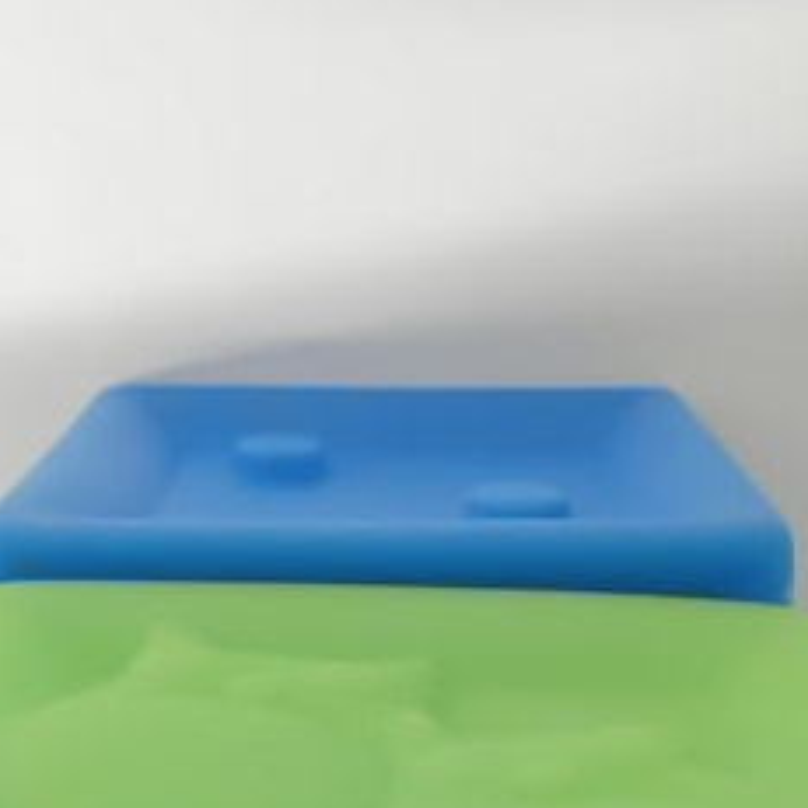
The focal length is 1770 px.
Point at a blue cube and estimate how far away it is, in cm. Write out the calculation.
Pixel: (578, 491)
Endpoints: (27, 478), (762, 495)
Span in pixels = √((762 − 27)² + (495 − 478)²) = 735 px
Actual span ≈ 5.1 cm
Distance from the camera = focal length × actual span ÷ span in pixels = 1770 × 5.1 ÷ 735 = 12.3 cm
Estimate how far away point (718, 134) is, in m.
0.15
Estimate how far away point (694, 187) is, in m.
0.15
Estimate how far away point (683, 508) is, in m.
0.12
